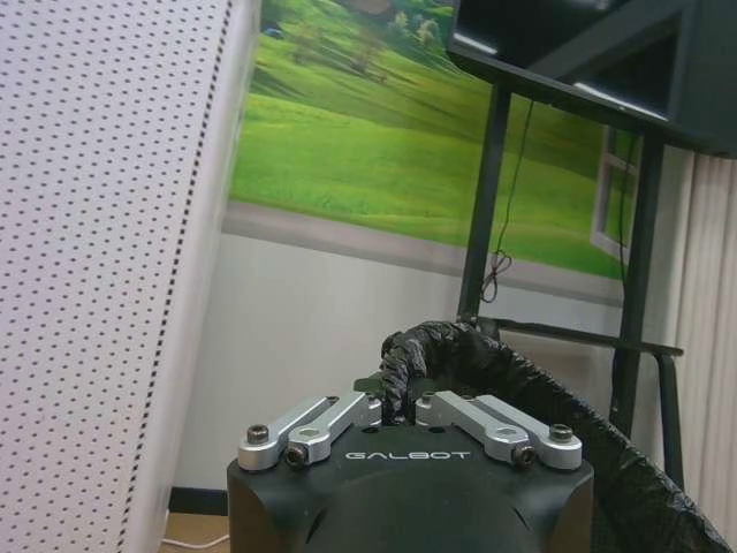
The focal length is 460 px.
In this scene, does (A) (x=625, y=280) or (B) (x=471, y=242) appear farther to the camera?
(A) (x=625, y=280)

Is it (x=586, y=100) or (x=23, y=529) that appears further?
(x=586, y=100)

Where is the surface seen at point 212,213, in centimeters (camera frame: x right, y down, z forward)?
(-23.9, -10.5, 69.7)

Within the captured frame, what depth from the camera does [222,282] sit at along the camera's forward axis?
112.2 centimetres

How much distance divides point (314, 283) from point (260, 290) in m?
0.137

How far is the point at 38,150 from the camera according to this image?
0.575 metres

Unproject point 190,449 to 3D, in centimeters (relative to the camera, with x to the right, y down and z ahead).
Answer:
(-42.9, 40.6, 109.4)

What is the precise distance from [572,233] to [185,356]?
1145 millimetres

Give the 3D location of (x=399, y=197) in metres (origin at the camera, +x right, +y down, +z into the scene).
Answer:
(0.083, -0.229, 1.234)

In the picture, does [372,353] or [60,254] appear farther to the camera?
[372,353]

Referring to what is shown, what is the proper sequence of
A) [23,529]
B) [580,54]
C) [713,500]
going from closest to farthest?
[23,529] → [580,54] → [713,500]

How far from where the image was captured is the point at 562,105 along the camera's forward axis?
113.8 centimetres

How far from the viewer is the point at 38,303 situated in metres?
0.570

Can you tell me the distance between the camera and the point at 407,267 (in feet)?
4.046

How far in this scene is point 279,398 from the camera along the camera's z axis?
45.11 inches

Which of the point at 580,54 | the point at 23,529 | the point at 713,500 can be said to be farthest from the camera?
the point at 713,500

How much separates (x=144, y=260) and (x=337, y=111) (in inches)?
30.21

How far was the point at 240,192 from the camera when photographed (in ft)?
3.722

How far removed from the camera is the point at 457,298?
4.158 ft

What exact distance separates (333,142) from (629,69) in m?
0.765

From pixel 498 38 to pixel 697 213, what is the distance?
31.35 inches

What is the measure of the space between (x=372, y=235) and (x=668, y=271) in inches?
33.89

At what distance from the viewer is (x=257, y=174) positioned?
1.148 m
